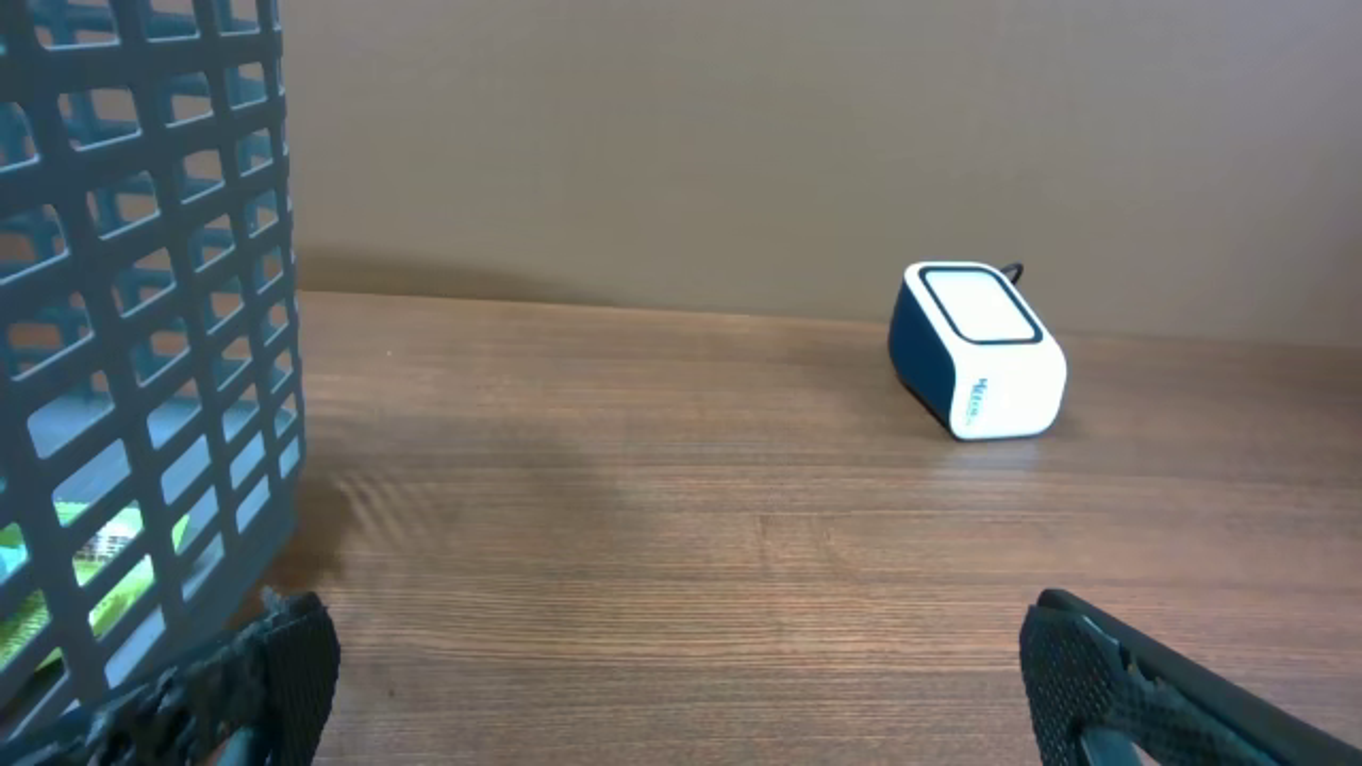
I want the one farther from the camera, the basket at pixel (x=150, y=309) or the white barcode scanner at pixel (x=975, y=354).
the white barcode scanner
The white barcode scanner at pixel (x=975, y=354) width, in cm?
approx. 11.8 cm
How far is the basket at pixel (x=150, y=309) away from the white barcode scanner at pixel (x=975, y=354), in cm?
approx. 43.6 cm
